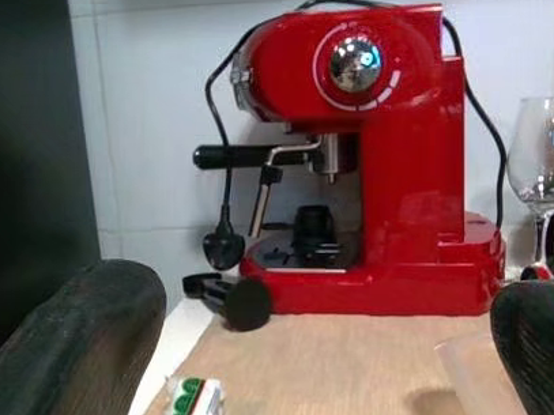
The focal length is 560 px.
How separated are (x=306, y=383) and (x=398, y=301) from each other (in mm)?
159

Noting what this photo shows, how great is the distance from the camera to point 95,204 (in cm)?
76.4

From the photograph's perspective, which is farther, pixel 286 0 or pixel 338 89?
pixel 286 0

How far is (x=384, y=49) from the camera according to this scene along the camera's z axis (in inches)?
18.90

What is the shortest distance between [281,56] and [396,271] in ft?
0.73

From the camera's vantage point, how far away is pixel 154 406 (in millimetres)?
361

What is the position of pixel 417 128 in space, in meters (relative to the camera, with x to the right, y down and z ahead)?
(0.125, -0.070, 0.494)

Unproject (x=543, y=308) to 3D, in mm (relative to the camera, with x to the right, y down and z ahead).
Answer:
(42, 16, 85)

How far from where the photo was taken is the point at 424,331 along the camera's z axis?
0.48 meters

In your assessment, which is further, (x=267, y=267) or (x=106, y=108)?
(x=106, y=108)

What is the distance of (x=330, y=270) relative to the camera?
54.0cm

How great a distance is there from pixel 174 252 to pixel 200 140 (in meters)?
0.16

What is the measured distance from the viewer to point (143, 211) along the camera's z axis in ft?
2.48

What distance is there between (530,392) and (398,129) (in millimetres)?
426

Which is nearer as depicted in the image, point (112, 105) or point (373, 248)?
point (373, 248)

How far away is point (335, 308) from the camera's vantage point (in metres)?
0.53

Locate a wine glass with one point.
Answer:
[546, 162]

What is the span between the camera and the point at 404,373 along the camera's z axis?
1.307 feet
